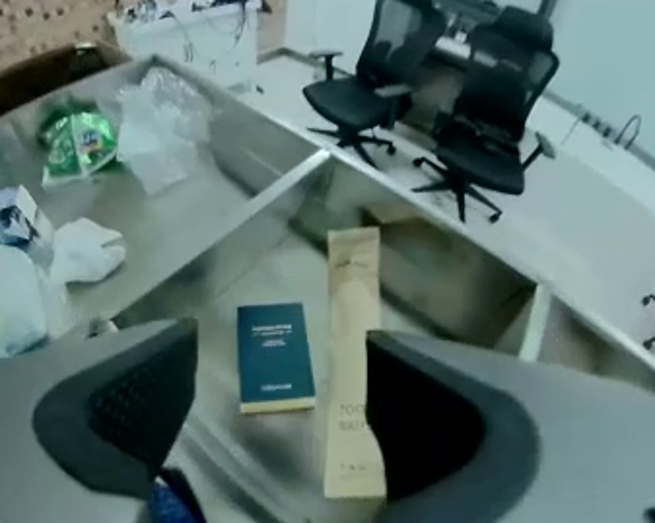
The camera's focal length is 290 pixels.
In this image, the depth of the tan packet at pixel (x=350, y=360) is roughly 21.7 centimeters.
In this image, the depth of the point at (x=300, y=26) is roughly 234.4 centimeters.
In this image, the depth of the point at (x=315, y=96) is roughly 144.4 centimeters.
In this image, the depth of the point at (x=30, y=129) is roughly 23.1 centimeters.
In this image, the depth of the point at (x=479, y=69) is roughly 132.4 centimeters.
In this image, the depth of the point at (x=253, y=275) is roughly 26.9 centimeters.
